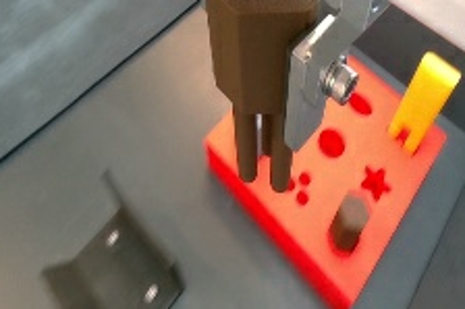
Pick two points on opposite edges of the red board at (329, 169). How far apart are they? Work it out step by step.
Real span ~ 23.2 cm
Opposite edges: (268, 231), (399, 100)
Span in pixels = sqrt((399 - 268)**2 + (231 - 100)**2) = 185 px
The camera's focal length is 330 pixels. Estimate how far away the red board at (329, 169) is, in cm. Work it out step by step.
Depth = focal length * real span / span in pixels = 330 * 23.2 / 185 = 41.4 cm
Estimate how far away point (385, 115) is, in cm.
44.4
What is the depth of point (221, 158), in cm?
41.0
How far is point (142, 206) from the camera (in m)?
0.433
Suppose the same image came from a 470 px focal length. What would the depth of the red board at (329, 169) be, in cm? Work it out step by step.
Depth = focal length * real span / span in pixels = 470 * 23.2 / 185 = 58.9 cm
